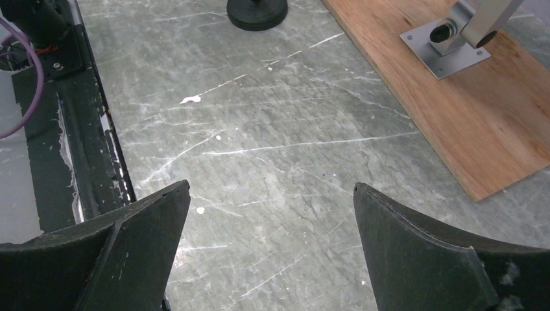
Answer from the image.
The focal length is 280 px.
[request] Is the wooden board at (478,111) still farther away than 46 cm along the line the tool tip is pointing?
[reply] no
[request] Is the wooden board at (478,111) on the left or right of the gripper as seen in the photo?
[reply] Hmm, right.
